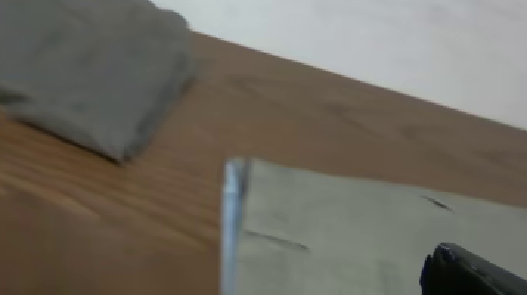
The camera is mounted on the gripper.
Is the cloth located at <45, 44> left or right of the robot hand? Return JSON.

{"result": "left"}

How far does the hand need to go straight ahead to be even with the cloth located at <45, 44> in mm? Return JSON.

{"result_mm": 333}

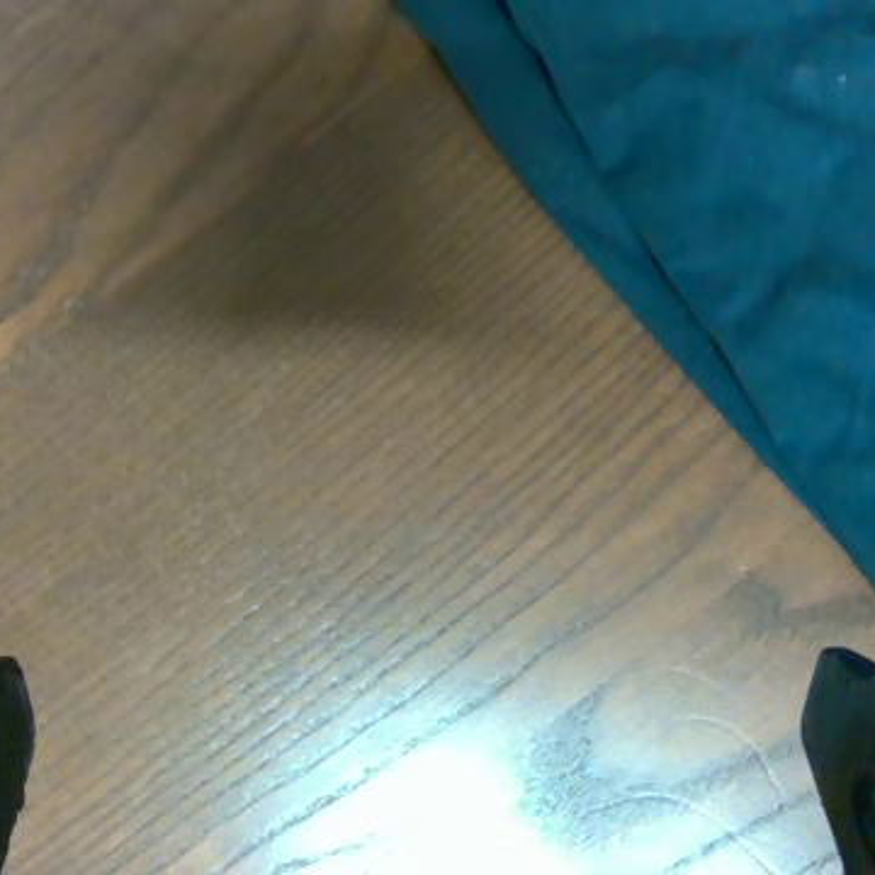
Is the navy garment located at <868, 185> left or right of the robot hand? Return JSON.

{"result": "right"}

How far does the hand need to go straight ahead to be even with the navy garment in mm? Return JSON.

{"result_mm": 168}

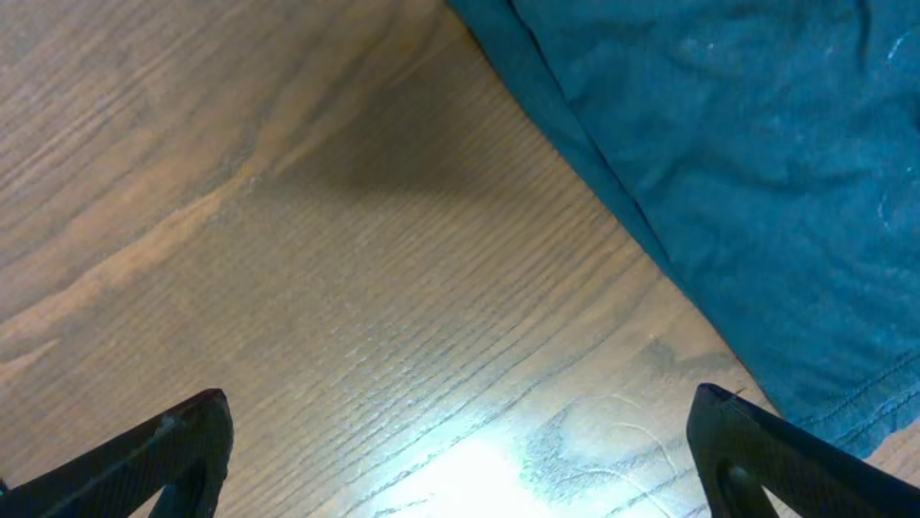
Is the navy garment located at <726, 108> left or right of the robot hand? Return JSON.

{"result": "right"}

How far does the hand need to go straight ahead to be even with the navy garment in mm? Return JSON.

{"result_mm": 168}

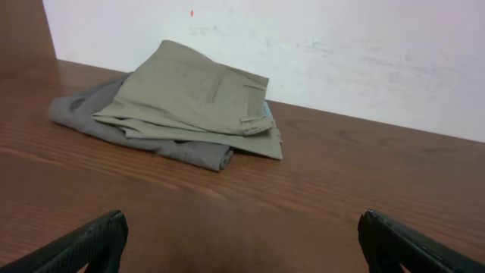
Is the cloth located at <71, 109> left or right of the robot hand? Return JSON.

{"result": "left"}

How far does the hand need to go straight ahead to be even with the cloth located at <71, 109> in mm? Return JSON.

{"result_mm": 296}

